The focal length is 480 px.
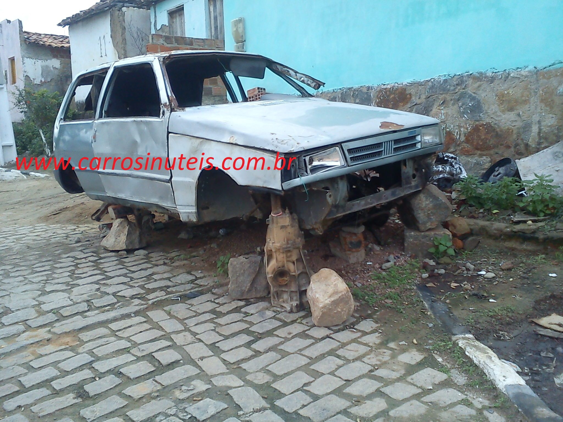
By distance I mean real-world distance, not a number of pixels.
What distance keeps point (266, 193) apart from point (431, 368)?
169 cm

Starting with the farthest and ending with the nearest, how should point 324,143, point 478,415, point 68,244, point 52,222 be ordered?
point 52,222
point 68,244
point 324,143
point 478,415

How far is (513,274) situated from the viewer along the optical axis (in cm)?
391

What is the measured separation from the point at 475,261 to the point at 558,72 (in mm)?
2352

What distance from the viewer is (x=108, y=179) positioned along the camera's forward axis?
492 centimetres

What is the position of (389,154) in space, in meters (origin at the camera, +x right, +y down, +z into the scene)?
(0.79, -0.41, 3.52)

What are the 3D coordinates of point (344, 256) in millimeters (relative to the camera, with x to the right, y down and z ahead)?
(551, 403, 4223)

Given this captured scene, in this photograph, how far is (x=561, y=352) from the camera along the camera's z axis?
2.83 m

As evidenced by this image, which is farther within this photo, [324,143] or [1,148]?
[1,148]

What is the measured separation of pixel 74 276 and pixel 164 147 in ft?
5.42

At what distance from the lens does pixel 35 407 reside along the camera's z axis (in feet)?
8.36

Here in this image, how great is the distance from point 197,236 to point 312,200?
99.0 inches

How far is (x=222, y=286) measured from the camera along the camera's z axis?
4.12 metres

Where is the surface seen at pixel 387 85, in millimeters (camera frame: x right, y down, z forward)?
(1459, -1720, 6582)

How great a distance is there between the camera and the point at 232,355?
2996 millimetres

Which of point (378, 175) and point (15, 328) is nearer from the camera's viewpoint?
point (15, 328)

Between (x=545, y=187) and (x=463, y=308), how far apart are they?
1.85 meters

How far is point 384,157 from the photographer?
3480mm

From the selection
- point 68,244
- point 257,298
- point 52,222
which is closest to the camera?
point 257,298

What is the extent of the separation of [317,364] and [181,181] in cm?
191

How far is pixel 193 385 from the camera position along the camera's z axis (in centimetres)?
267

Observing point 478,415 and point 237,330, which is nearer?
point 478,415

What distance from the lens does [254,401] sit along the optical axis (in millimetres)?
2490
